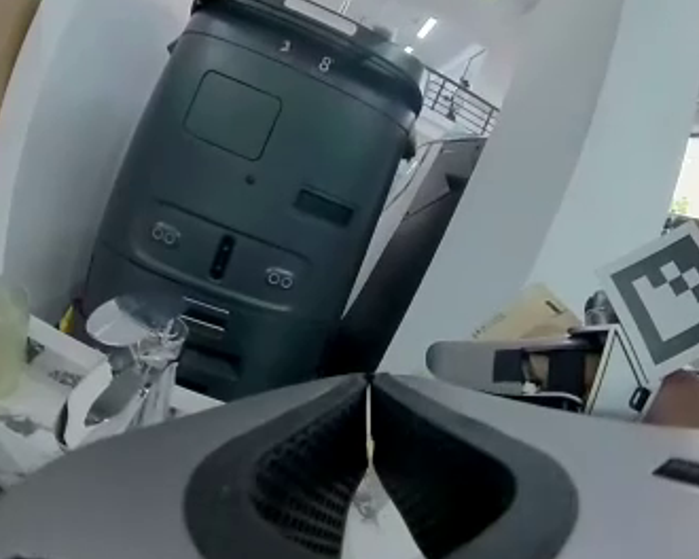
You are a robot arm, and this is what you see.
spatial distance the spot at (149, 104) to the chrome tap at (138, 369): 55.0 centimeters.
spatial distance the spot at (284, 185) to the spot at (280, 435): 53.2 centimeters.
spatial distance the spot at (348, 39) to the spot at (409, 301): 62.8 centimeters.
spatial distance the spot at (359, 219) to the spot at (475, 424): 57.3 centimeters.
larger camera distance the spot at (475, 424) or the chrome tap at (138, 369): The chrome tap at (138, 369).
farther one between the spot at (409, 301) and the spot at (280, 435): The spot at (409, 301).
